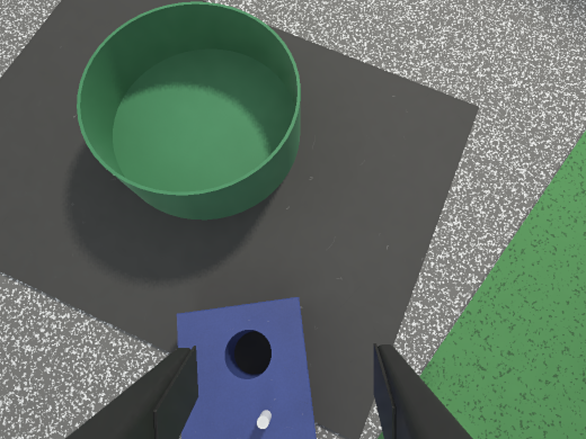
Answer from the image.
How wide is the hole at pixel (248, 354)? 1 inch.
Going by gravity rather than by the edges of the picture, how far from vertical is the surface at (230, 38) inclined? 1 degree.
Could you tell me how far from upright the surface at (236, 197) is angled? 1 degree.
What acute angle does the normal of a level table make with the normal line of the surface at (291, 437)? 0 degrees.
